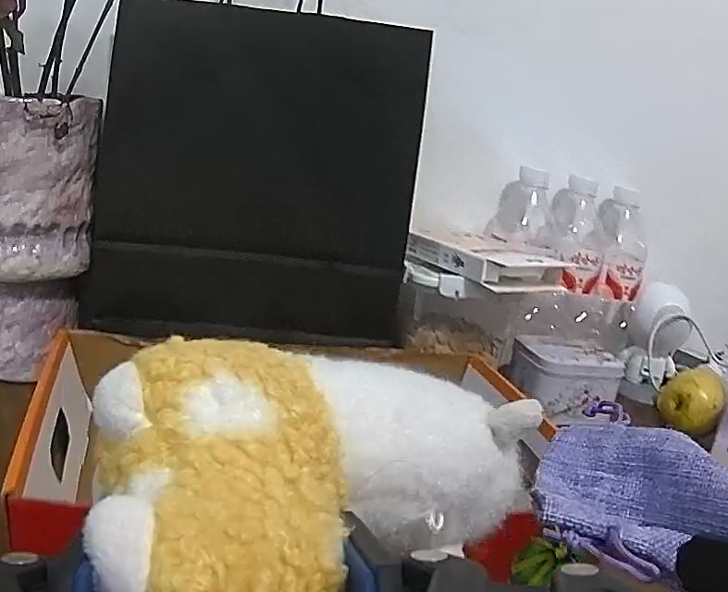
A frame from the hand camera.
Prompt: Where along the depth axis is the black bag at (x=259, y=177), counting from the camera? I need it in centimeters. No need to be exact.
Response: The camera is 53 centimeters from the black bag at (x=259, y=177).

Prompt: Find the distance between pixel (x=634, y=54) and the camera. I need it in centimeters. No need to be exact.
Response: About 70 centimeters from the camera.

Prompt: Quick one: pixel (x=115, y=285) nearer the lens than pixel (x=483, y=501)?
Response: no

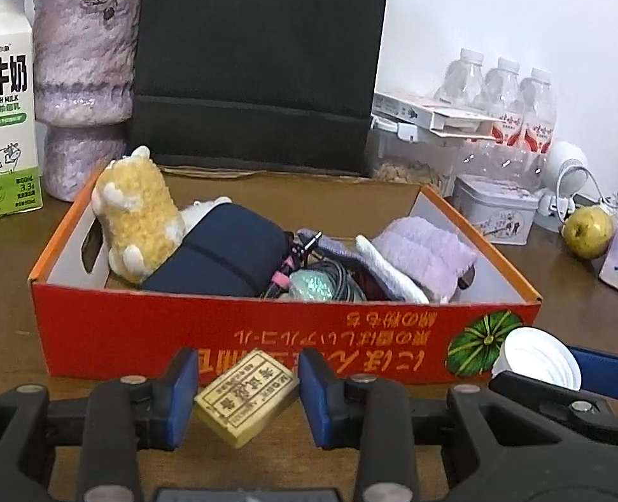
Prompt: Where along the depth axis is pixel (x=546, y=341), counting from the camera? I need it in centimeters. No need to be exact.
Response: The camera is 19 centimeters from pixel (x=546, y=341).

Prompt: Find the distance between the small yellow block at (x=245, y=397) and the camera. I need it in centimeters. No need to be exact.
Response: About 13 centimeters from the camera.

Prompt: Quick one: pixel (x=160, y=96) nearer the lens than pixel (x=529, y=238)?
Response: yes

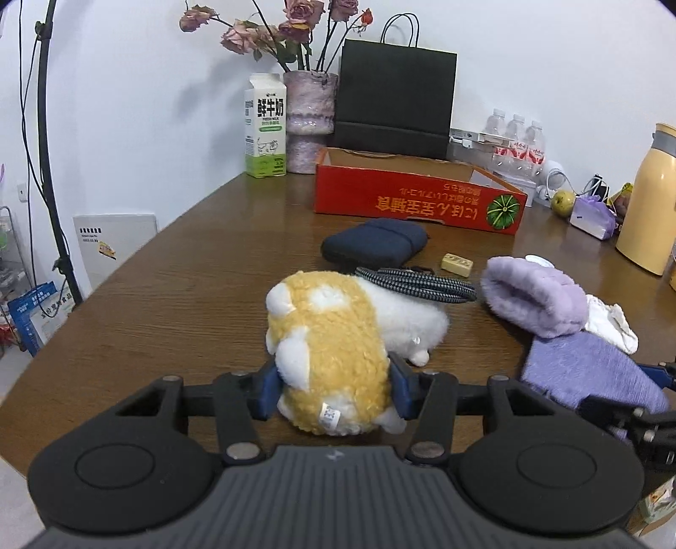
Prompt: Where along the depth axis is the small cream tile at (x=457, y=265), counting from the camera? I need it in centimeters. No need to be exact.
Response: The camera is 31 centimeters from the small cream tile at (x=457, y=265).

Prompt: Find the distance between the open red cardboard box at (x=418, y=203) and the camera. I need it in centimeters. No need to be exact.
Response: About 43 centimeters from the camera.

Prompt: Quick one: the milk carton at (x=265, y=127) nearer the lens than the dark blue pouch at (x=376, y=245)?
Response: no

